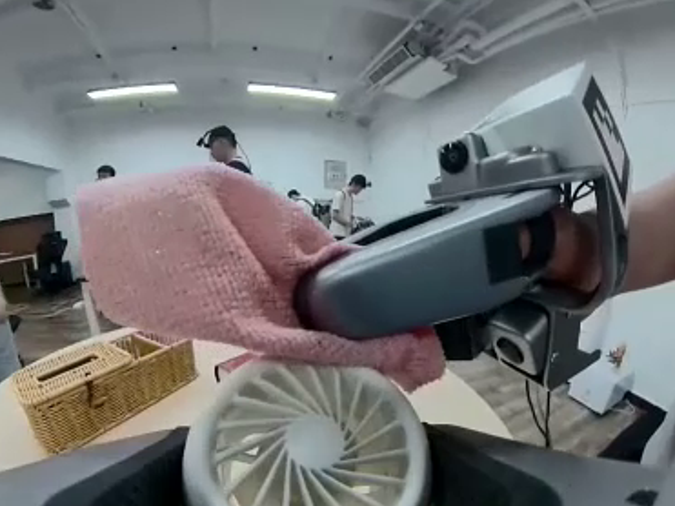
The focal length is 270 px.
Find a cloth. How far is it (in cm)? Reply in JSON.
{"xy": [201, 261], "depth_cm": 7.1}
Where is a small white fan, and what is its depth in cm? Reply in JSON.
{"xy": [306, 457], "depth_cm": 8.6}
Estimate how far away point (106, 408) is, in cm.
35.5
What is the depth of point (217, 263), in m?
0.072
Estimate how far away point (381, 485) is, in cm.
8.0
